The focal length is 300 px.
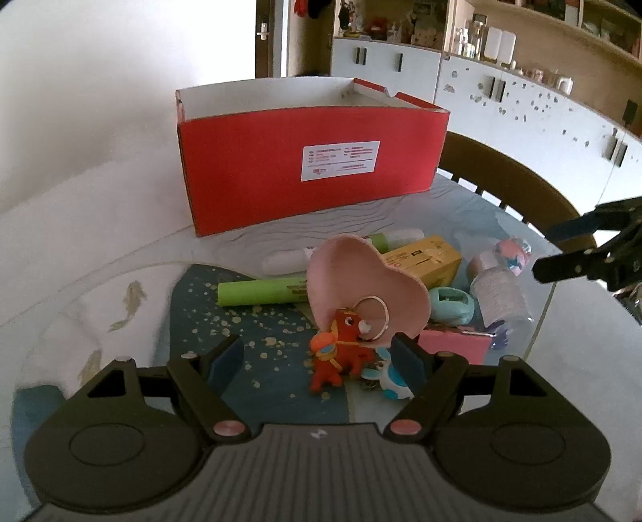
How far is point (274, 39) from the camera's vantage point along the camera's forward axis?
2.213 metres

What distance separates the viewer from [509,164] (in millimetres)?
402

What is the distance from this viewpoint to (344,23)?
1.809 metres

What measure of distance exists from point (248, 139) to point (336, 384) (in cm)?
17.8

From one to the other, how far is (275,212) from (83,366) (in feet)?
0.667

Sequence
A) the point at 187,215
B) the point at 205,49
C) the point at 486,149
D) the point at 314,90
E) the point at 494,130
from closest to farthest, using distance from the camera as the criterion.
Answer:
the point at 187,215 < the point at 314,90 < the point at 486,149 < the point at 205,49 < the point at 494,130

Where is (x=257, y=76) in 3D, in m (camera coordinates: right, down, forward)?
(-0.578, -1.825, 2.433)

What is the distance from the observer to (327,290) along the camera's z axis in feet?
0.580

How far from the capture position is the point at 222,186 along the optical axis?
0.738 ft

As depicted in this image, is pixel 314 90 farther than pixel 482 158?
No

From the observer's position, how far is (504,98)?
1.241m

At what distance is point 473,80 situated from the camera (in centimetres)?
132.4

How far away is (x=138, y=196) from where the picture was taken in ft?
1.002

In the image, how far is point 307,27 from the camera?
2175mm

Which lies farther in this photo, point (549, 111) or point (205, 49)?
point (549, 111)

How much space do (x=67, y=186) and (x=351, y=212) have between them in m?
0.427

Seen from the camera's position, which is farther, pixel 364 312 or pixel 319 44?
pixel 319 44

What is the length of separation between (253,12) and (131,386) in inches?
51.35

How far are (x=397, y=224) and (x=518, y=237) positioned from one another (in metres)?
0.153

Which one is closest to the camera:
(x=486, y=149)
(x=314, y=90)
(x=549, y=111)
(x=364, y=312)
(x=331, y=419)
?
(x=331, y=419)

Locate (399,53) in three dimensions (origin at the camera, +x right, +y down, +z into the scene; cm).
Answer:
(54.9, -141.8, 157.6)

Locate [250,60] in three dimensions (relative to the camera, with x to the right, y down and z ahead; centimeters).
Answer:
(-27.1, -83.5, 98.6)

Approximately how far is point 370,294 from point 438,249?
7.5 cm
